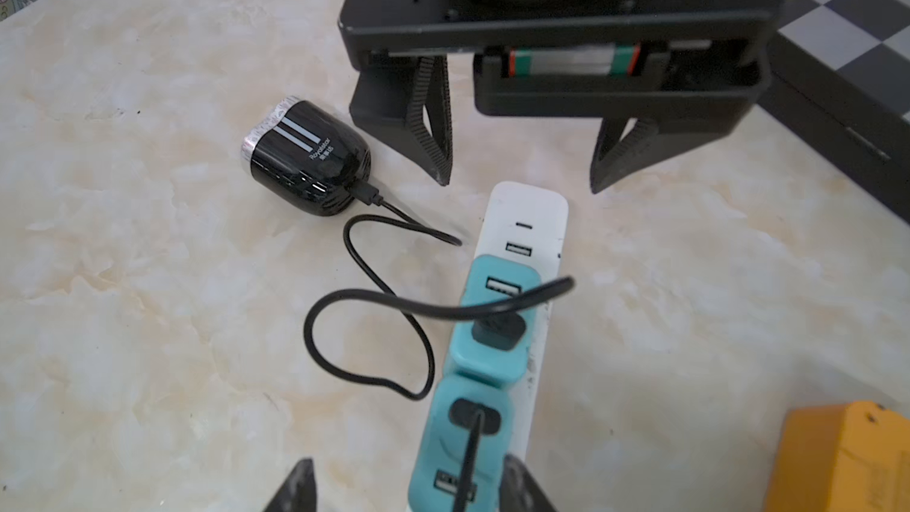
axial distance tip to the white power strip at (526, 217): 0.14 meters
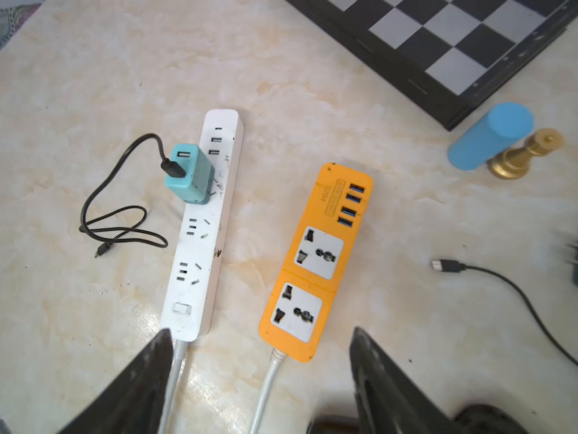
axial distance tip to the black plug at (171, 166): 0.13 meters
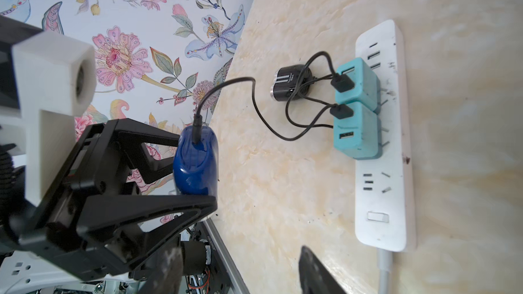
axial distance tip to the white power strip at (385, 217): 0.07 meters
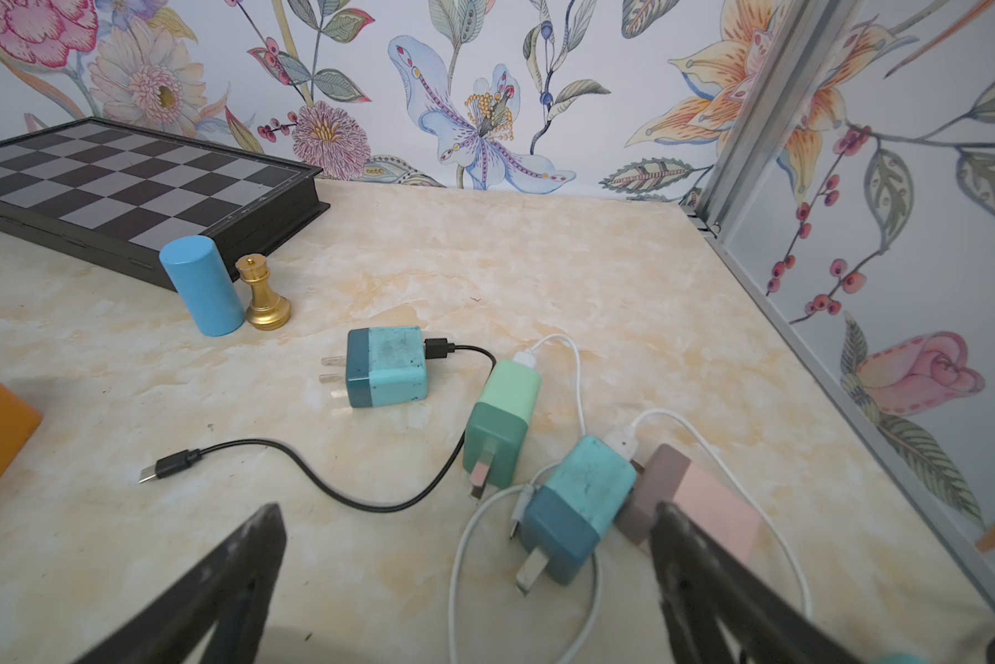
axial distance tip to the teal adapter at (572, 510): 0.03 meters
